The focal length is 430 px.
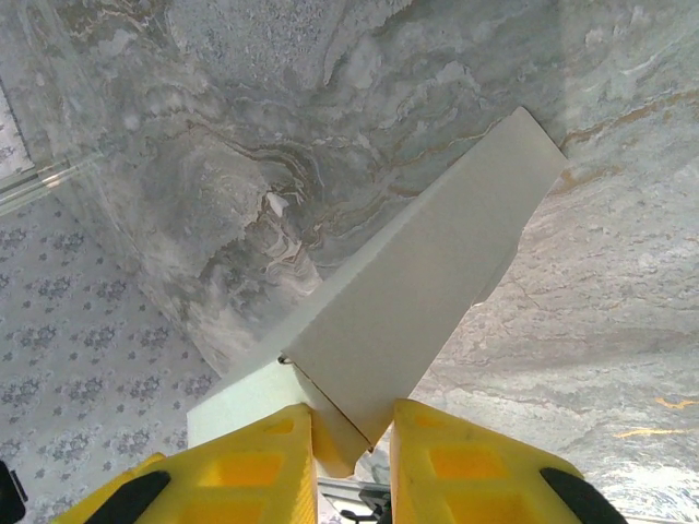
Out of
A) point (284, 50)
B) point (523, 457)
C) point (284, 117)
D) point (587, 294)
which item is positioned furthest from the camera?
point (284, 117)

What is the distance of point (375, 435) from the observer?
0.088m

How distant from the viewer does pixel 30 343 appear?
0.681 metres

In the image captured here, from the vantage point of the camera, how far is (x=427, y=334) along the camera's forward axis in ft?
0.334

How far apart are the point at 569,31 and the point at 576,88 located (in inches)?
0.72

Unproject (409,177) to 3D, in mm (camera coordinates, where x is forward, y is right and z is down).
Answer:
(210, 29, -42)

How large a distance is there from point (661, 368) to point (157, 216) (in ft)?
1.515

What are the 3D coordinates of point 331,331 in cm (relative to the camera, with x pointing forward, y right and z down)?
(9.1, -0.4, 1.5)

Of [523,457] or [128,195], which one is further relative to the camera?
[128,195]

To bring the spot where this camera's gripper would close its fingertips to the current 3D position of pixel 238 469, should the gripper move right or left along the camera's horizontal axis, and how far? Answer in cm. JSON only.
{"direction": "left", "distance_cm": 2.0}

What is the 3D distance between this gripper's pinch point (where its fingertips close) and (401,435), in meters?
0.020

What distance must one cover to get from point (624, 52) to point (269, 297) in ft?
1.095

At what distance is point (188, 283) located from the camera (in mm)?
540

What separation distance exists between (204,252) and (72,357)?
1.416 feet

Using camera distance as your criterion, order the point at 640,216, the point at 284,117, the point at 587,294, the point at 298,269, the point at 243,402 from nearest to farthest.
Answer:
the point at 243,402 → the point at 640,216 → the point at 587,294 → the point at 284,117 → the point at 298,269

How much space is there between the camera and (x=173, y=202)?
1.378 feet

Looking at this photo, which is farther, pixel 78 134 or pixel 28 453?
pixel 28 453

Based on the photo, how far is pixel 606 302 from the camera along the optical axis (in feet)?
0.593

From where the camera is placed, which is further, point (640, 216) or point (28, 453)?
point (28, 453)

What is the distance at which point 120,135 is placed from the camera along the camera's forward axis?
0.407 m

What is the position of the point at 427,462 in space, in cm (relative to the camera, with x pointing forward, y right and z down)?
(6.7, 1.2, 3.1)

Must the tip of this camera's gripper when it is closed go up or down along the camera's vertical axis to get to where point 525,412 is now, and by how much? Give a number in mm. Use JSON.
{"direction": "down", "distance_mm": 56}

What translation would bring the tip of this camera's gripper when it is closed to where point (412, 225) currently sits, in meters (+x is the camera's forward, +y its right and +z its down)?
(0.017, 0.015, -0.045)

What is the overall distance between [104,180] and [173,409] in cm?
40.9

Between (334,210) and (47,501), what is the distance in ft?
2.212

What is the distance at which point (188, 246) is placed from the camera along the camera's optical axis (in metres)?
0.463

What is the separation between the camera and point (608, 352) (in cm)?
19.5
